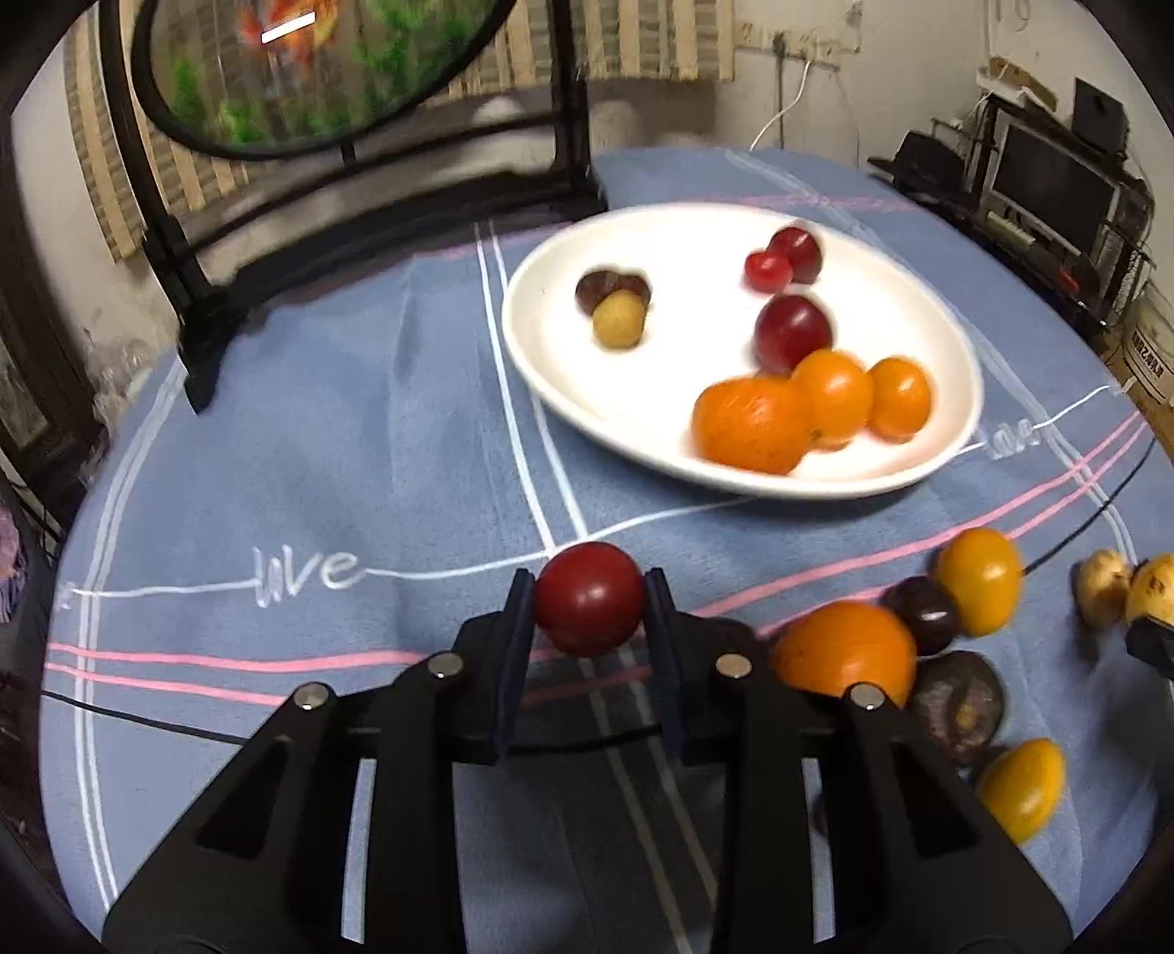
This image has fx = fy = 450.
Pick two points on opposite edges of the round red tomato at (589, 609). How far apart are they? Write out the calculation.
True span: about 3.2 cm
Edges: (589, 541), (589, 657)
Span in the image = 657 - 541 = 116 px
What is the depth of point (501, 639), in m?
0.089
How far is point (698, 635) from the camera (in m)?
0.088
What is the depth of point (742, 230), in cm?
27.5
